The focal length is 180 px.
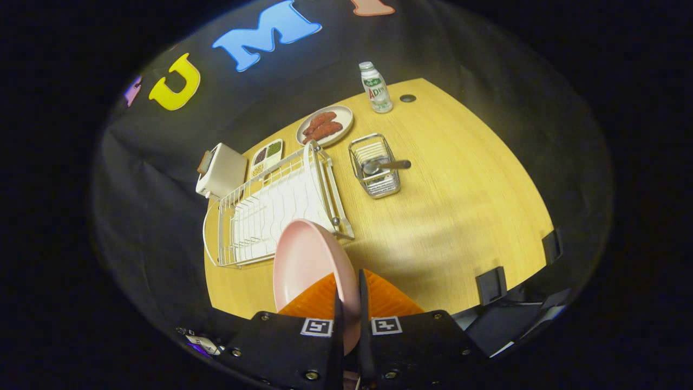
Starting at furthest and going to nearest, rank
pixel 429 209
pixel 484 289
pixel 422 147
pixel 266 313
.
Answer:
pixel 422 147
pixel 429 209
pixel 484 289
pixel 266 313

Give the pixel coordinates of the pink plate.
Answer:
(306,265)

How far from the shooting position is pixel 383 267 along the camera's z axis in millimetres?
303

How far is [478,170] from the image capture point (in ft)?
1.00

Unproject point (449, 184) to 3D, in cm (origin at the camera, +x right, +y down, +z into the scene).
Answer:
(19.9, -4.0, 32.2)

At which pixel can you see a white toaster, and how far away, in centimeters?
(221, 170), 48.5 centimeters

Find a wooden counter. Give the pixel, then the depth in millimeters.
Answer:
(460, 216), 286 millimeters

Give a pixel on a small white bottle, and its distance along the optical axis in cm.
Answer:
(377,88), 37.4 cm

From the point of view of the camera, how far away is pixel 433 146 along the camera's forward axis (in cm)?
37.3

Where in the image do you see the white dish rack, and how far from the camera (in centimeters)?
(270, 211), 46.2 centimeters

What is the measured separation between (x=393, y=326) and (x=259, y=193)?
55.8 cm

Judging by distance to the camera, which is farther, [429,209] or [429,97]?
[429,97]

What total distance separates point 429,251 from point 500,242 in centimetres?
14.4

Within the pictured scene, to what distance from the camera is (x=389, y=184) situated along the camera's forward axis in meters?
0.34

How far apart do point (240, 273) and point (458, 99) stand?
49.54 inches

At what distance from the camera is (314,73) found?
0.46 metres

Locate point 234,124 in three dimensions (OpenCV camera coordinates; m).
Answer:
(-0.508, -0.386, 0.571)

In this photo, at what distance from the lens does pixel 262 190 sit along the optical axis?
51.0 cm

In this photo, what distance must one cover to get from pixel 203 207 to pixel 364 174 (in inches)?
41.59

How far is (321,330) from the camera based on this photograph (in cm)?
5.9

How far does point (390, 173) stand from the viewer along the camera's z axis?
0.31 m

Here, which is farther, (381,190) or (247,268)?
(247,268)

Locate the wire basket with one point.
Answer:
(374,165)
